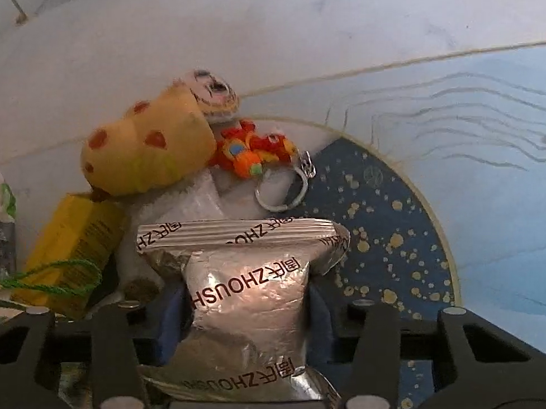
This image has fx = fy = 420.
Input: So how far away from us is the yellow toy at <164, 141> in this picture? No need to be exact. Answer in a sentence.
Output: I'd estimate 22 centimeters.
Input: More than 6 centimeters wide: is that true of the yellow toy at <164, 141>?
Output: No.
Input: Work out how long the yellow toy at <164, 141> is. No need to be exact. Tell me briefly.
Output: Roughly 7 centimeters.
